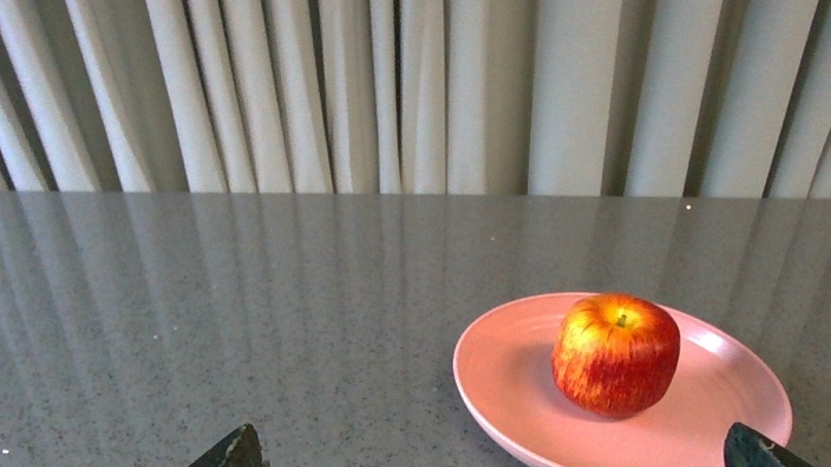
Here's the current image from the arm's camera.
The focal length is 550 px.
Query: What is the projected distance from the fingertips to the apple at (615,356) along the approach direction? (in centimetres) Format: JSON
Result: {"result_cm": 16.6}
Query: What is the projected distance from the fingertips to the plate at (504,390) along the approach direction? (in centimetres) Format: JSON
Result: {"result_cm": 20.2}
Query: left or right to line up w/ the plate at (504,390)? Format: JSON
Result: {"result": "right"}
